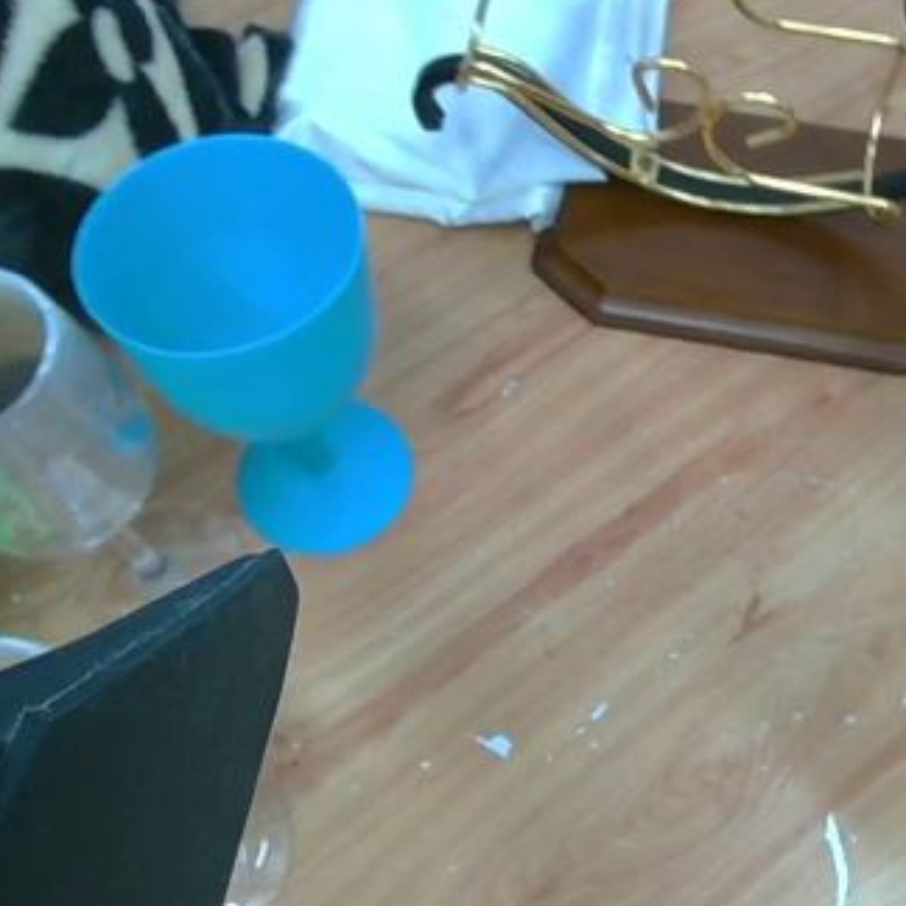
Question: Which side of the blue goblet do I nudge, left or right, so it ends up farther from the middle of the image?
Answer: right

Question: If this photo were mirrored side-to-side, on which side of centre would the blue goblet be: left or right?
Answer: right

